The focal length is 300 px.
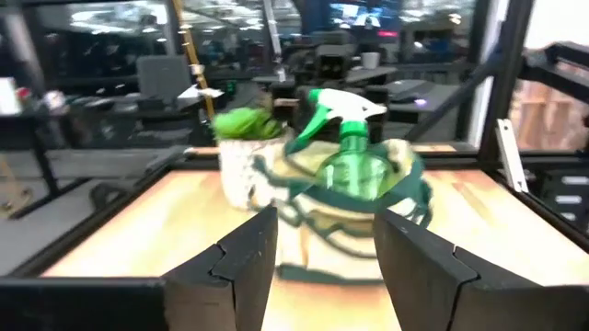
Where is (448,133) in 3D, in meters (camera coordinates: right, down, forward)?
(1.616, -0.372, 3.164)

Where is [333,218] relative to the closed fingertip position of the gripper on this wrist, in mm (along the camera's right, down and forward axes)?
(25, 30, 182)

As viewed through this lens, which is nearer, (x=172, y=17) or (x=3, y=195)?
(x=3, y=195)

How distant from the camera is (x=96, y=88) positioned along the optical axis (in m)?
3.315

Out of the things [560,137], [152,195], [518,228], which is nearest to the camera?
[518,228]

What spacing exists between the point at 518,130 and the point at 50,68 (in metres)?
5.074

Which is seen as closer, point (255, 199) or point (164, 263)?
point (255, 199)

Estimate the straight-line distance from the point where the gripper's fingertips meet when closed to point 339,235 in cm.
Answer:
19.6

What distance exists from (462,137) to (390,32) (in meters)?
2.255

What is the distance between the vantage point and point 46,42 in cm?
318.6

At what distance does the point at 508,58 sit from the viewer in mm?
559

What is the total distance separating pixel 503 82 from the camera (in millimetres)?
577

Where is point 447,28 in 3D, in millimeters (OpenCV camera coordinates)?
(1595, -1491, 3129)

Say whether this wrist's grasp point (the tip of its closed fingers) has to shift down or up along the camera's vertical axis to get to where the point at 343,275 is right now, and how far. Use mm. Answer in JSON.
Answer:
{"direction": "down", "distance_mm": 101}

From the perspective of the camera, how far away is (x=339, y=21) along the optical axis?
3.826ft

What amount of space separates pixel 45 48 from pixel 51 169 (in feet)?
5.576

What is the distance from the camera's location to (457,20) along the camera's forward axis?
3101 millimetres

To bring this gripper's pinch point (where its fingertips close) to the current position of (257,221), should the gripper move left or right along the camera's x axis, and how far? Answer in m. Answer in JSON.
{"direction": "left", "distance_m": 0.022}

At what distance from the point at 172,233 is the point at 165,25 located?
3.349m

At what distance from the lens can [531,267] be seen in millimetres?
365

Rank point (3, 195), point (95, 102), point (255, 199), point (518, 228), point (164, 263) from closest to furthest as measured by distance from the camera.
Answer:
1. point (255, 199)
2. point (164, 263)
3. point (518, 228)
4. point (95, 102)
5. point (3, 195)

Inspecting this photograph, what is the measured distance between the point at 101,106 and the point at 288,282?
6.664 ft

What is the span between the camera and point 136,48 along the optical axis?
3.203 m

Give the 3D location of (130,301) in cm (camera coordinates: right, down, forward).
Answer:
(-2.0, 1.6, 3.5)

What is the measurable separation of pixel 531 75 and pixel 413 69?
9.014 feet

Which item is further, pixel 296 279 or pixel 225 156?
pixel 225 156

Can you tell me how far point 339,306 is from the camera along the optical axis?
322 mm
